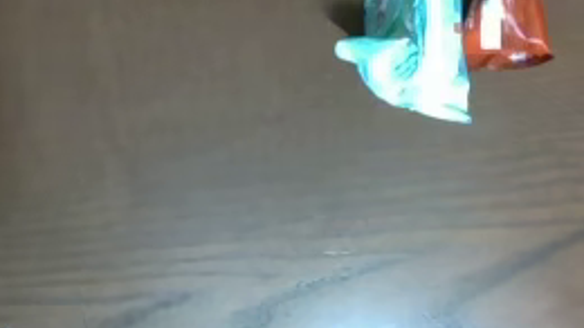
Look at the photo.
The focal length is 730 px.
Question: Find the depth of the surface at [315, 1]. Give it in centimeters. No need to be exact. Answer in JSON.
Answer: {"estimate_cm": 37}

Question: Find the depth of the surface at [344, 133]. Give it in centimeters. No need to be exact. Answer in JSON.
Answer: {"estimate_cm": 38}

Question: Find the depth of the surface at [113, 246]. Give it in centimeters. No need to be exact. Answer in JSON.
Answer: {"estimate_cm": 39}

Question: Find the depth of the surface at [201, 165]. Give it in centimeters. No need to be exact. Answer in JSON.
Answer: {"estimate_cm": 38}

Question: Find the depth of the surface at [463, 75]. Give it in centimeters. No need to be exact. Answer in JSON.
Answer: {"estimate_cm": 35}

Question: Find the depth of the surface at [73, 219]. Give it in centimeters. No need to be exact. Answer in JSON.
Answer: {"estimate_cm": 38}

